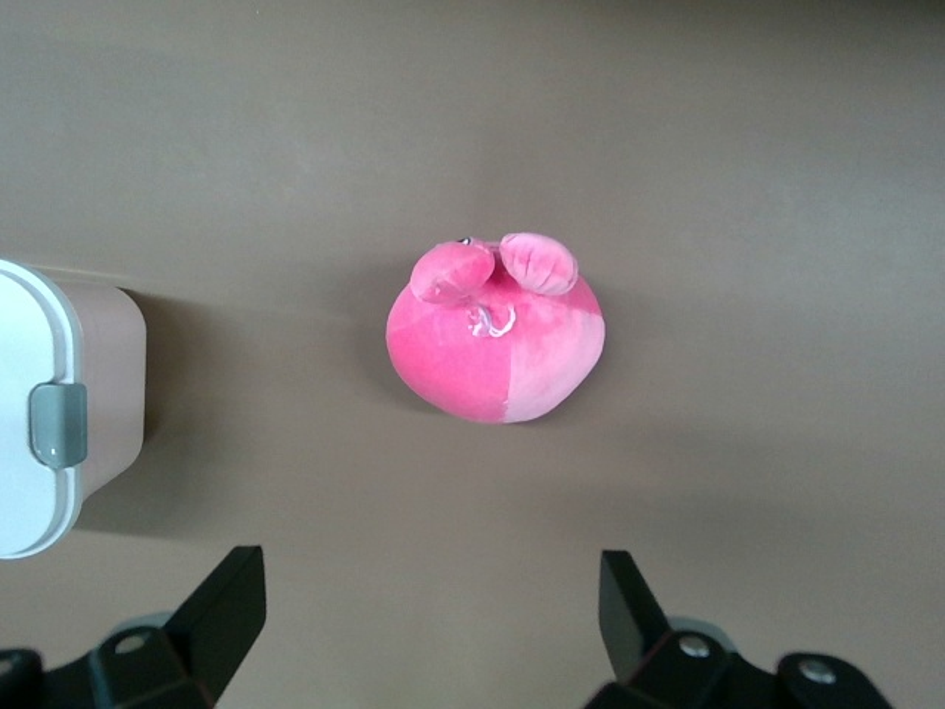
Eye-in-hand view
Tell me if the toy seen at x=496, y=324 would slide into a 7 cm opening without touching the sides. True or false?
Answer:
False.
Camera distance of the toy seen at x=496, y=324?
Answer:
41.6 cm.
